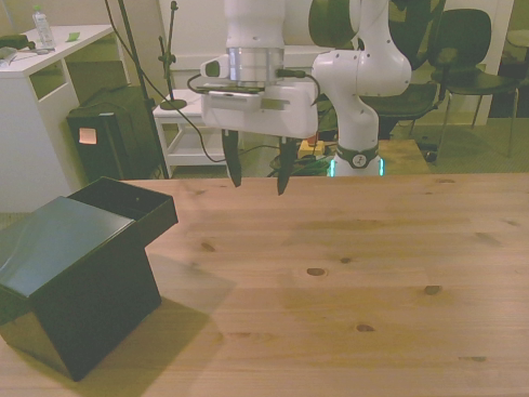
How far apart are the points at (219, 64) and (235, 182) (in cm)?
19.1
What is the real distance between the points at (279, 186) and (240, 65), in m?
0.191
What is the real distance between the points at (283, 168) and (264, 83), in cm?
12.9
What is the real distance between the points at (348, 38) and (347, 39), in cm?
0.2
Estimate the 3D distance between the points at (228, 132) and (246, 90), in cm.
9.0
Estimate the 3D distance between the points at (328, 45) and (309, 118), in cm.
12.7
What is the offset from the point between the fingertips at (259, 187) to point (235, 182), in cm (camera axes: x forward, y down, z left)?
0.7, -1.0, 4.1
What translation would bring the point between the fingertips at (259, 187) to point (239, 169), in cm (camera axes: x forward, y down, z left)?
1.1, -3.2, 3.4
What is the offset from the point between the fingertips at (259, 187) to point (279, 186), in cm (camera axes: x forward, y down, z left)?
-3.5, 0.0, -3.6
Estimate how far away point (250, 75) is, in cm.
59.9
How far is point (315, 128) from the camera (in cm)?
62.5
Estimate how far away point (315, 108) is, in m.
0.618
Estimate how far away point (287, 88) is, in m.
0.602
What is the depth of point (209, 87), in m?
0.659
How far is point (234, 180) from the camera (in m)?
0.712
